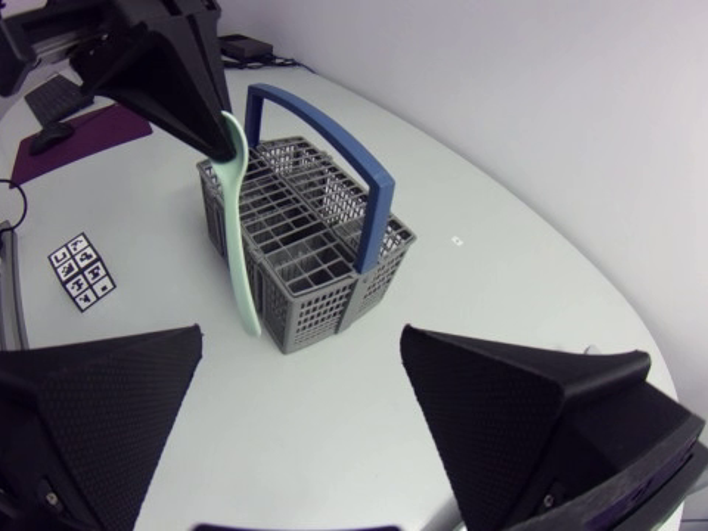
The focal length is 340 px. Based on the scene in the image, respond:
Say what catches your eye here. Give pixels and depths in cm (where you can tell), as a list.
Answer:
- basket [311, 227]: 31.3 cm
- green utensil [233, 221]

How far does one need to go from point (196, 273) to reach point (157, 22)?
34.2cm

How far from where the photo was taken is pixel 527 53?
1.642 ft

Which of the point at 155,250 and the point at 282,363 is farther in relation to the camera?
the point at 155,250

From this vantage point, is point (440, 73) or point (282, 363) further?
point (440, 73)

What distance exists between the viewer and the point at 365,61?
2.580ft

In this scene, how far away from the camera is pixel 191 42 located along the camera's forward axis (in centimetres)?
10.9

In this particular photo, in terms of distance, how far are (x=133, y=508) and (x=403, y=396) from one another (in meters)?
0.327

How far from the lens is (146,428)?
6.2cm

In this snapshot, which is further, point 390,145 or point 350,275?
point 390,145

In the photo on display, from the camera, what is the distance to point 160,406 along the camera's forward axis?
0.069 metres

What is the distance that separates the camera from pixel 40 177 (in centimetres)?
42.5

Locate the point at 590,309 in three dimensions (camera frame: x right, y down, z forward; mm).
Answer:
(441, 84, 504)

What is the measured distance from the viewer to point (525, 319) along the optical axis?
1.496ft

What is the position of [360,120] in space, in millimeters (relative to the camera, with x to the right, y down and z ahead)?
(23, -343, 745)

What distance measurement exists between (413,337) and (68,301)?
43.3 cm

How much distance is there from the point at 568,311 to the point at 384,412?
37.4 cm

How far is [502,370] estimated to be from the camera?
0.194ft
